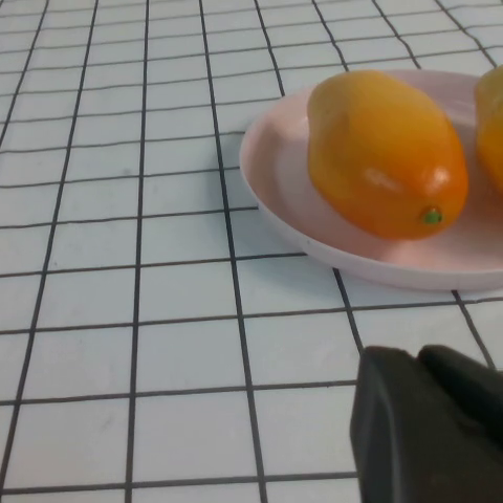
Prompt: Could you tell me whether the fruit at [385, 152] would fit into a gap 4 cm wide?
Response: nope

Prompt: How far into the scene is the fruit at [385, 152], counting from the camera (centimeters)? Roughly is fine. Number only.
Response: 28

